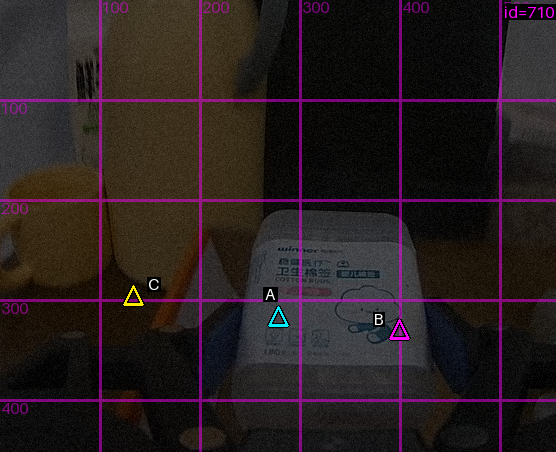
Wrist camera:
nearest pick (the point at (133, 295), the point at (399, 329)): The point at (399, 329)
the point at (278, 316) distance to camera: 12.7 cm
